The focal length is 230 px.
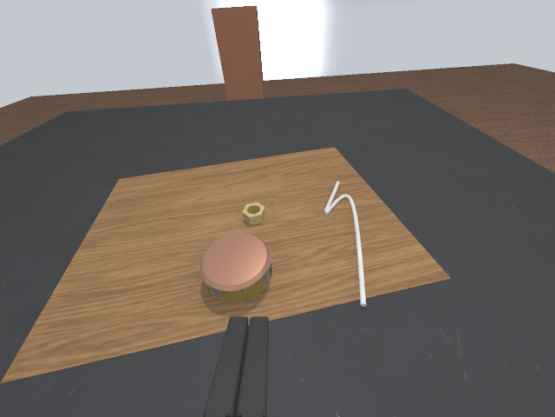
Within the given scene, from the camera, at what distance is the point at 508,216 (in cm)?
34.8

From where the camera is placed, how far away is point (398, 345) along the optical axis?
227 mm

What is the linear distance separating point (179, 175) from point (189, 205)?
11.6 centimetres

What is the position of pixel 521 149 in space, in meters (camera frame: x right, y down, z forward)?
(2.031, -0.487, 1.905)

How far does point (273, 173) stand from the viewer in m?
0.474

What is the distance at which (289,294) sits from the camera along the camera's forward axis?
0.272 metres

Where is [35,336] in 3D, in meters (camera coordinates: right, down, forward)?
(-0.265, 0.140, 0.251)

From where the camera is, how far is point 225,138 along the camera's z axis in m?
0.620

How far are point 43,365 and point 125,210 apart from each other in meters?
0.238

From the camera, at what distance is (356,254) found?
0.310m

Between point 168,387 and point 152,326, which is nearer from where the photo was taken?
point 168,387

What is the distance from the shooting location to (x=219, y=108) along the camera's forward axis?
2.689 ft

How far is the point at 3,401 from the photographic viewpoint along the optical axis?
0.688 feet

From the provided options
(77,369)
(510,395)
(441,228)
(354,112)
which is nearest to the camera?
(510,395)

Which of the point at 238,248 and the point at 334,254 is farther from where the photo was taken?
the point at 334,254

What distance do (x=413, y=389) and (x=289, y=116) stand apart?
0.687 meters

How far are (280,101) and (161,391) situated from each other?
0.854 m
